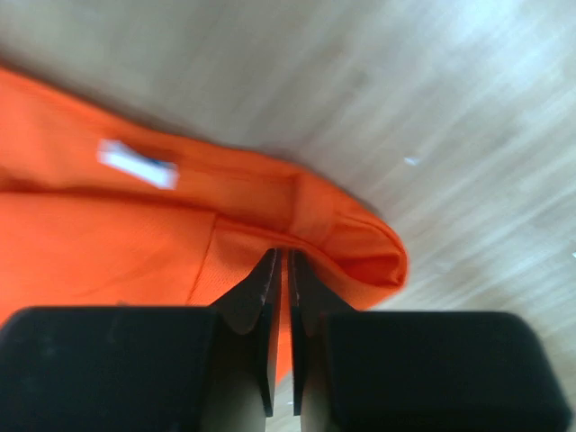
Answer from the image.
Turned upside down, would this picture show the small white scrap near column 158, row 173 on the gripper's left?

No

Would a gripper entering from the right border of the photo reach the small white scrap near column 158, row 173 sooner than one entering from the left border?

No

